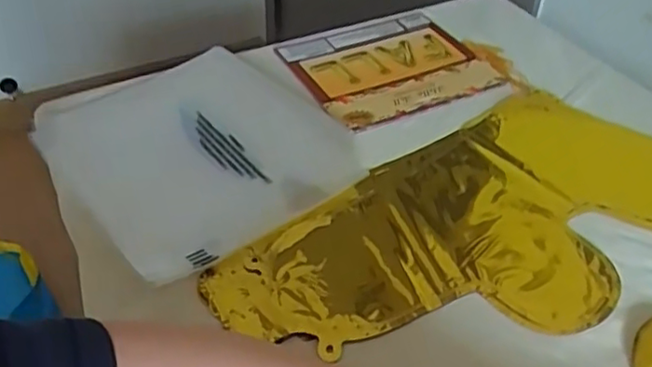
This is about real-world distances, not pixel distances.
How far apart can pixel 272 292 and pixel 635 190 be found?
37.1 cm

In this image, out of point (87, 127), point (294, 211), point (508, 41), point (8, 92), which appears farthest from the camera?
point (8, 92)

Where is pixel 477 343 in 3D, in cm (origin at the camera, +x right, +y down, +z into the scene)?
(10.2, 10.7, 43.4)

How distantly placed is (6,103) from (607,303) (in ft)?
5.722

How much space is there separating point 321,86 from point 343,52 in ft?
0.262

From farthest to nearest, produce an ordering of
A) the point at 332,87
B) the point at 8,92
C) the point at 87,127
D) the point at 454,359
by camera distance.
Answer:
the point at 8,92 > the point at 332,87 > the point at 87,127 > the point at 454,359

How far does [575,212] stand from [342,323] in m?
0.230

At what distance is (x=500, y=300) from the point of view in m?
0.463

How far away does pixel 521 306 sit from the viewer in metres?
0.460

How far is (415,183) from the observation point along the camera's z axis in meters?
0.558

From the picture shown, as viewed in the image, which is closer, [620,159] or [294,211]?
[294,211]

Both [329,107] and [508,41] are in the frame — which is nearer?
[329,107]

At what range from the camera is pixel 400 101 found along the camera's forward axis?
655 mm

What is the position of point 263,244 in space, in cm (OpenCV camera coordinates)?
(-4.8, 4.6, 48.8)

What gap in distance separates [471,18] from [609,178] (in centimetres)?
31.2

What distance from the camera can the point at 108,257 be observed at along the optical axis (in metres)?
0.476

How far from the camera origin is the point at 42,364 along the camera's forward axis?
1.049 ft

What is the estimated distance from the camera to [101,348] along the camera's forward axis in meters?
0.346

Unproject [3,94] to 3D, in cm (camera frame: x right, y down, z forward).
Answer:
(-92.0, -25.3, 184.0)

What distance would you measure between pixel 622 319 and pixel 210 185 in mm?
326

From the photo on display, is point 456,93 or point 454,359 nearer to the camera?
point 454,359

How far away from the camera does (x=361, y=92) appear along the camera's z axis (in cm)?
66.9

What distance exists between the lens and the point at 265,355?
1.160 feet
